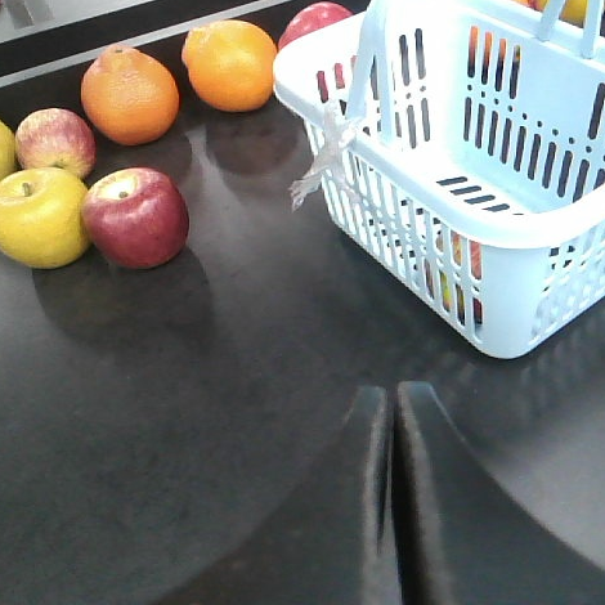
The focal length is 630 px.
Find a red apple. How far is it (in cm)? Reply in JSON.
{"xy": [135, 211], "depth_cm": 49.9}
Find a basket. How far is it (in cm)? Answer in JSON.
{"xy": [498, 147], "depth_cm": 56.2}
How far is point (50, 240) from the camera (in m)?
0.52
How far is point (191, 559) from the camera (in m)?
0.37
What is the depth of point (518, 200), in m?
0.56
